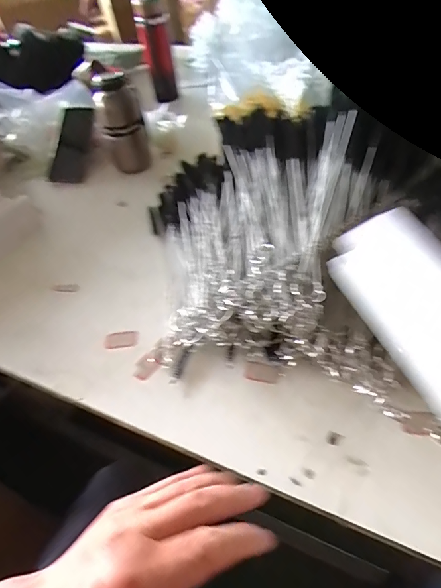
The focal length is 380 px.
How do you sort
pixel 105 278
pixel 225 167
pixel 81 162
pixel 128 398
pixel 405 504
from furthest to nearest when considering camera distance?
pixel 81 162 > pixel 105 278 > pixel 225 167 > pixel 128 398 > pixel 405 504

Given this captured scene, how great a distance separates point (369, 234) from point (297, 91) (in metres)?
0.423

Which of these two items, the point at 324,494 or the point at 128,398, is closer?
the point at 324,494

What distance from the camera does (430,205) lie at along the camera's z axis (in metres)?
0.393

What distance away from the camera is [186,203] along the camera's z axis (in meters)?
0.532

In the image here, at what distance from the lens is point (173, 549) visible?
0.656 ft

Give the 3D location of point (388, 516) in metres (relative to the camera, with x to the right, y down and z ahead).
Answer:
(0.139, 0.183, 0.312)

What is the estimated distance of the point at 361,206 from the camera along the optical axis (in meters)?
0.400

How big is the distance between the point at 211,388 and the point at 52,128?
0.586 meters

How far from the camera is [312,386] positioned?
0.390 meters

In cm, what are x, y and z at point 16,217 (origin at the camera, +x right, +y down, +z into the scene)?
(-32.8, -12.3, 61.2)

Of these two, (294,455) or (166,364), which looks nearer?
(294,455)

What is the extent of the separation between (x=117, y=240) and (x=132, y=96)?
0.270 m

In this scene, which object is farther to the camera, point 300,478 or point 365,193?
point 365,193

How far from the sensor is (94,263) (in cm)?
56.2

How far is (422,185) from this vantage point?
1.315 ft

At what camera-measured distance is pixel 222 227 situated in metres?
0.467

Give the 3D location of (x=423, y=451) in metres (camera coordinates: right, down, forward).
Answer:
(0.183, 0.142, 0.341)

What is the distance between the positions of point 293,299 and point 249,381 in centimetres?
10.0

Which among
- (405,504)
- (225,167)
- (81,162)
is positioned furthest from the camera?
(81,162)

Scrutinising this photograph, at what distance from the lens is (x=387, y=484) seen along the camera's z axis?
0.327 meters

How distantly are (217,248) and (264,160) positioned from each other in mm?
131

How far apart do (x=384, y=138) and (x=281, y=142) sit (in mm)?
119
